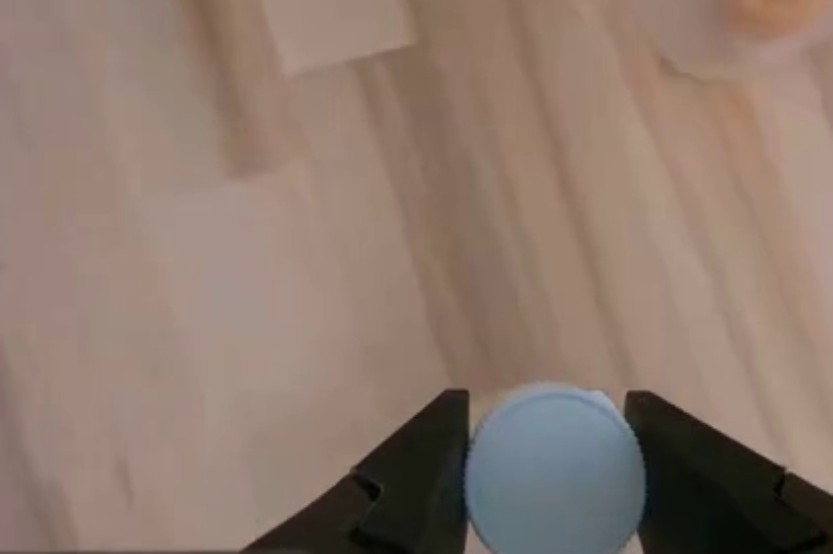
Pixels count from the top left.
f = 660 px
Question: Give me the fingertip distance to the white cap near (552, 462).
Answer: about 2 cm

